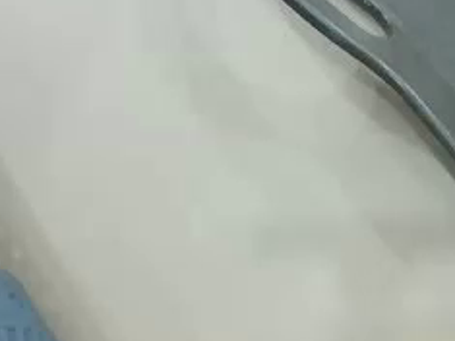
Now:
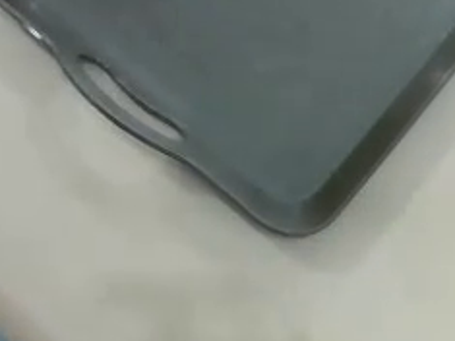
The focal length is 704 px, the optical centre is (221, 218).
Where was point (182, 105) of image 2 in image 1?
out of view
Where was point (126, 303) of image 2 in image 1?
[242, 300]
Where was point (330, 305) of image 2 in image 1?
out of view
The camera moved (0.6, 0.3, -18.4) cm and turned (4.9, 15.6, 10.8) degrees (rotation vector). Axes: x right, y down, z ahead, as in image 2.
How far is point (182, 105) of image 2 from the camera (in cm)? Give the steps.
Same point in image 1: out of view, so can't triangulate
Estimated depth ~ 44.1 cm
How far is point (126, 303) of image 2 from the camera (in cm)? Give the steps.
Same point in image 1: (242, 300)
Lens distortion: small
With the camera's turn undone = (242, 300) rotated by (-4.9, -15.6, -10.8) degrees = (69, 378)
Disparity in y = 378 - 303 = 75 px
Pixels from centre = 378 - 218 = 160 px
Depth = (focal length * move down - pixels from centre * move ahead) / disparity = (704 * 0.3 - 160 * (-18.4)) / 75 = (211.2 - (-2944)) / 75 = 3155.2 / 75 = 42.1 cm
